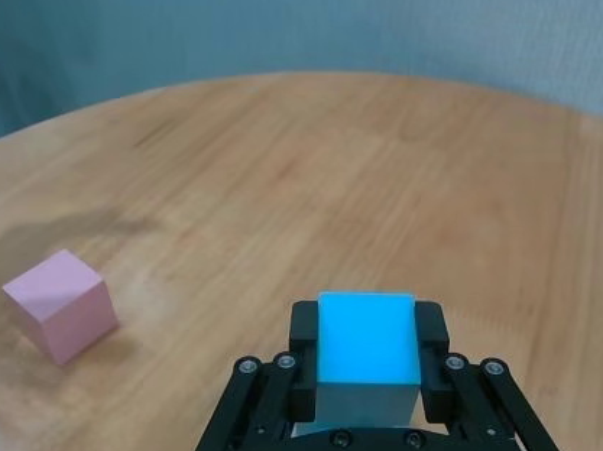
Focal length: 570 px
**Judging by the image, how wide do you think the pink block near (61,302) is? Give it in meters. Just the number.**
0.038

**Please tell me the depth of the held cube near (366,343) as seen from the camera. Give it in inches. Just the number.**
6.0

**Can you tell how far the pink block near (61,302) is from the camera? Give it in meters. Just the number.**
0.232

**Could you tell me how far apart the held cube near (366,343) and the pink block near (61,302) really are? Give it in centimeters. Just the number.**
14.3

